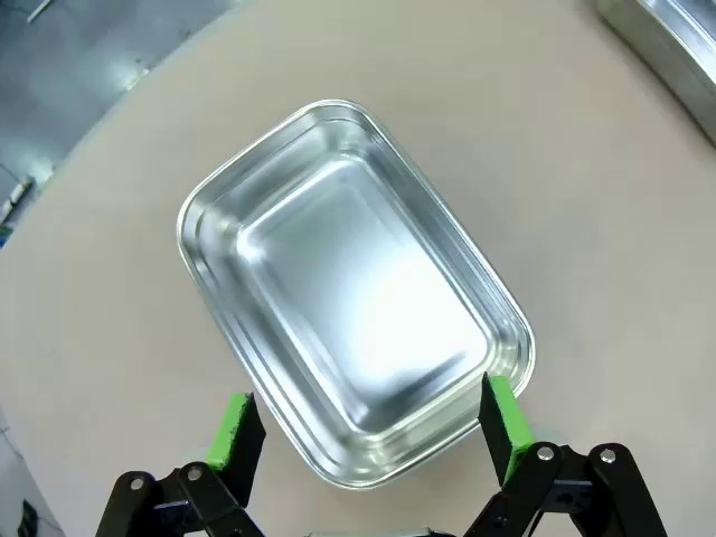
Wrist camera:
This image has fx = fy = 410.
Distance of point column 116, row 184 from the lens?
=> about 0.286 m
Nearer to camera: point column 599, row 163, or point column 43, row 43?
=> point column 599, row 163
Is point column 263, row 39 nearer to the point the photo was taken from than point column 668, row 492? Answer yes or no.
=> no
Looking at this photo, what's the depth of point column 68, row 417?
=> about 0.269 m
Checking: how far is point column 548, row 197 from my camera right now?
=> about 0.239 m
